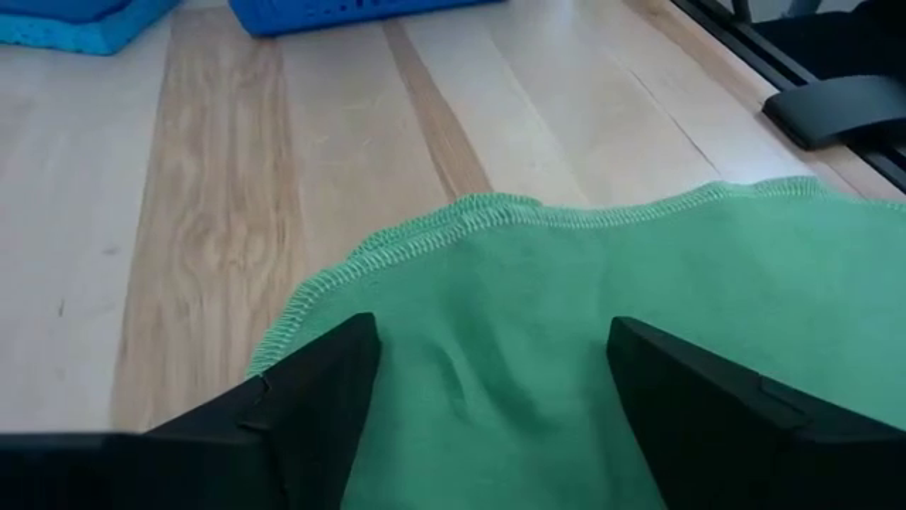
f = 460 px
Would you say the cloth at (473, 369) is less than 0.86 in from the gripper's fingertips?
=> yes
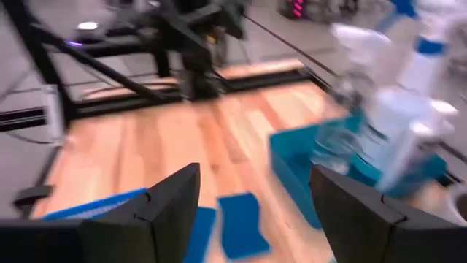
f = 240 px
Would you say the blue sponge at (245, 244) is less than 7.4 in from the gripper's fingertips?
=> no
